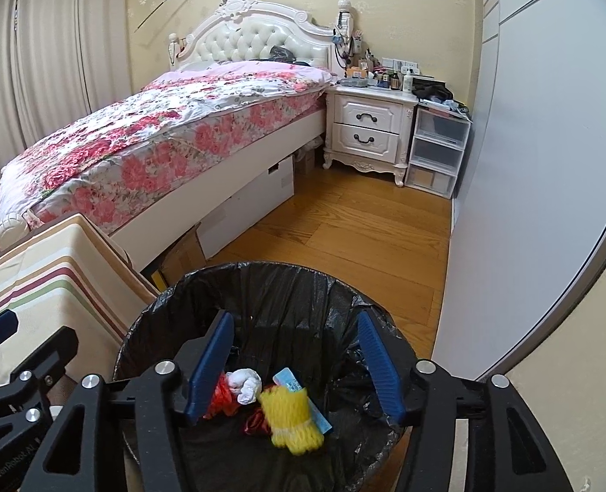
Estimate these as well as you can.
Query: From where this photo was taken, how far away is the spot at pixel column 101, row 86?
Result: About 1.84 m.
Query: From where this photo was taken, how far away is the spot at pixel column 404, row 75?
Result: About 1.30 m.
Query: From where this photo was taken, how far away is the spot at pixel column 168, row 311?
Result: About 0.26 m.
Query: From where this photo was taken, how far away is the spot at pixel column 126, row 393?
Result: About 0.06 m.
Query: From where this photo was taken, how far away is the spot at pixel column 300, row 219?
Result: About 1.30 m.
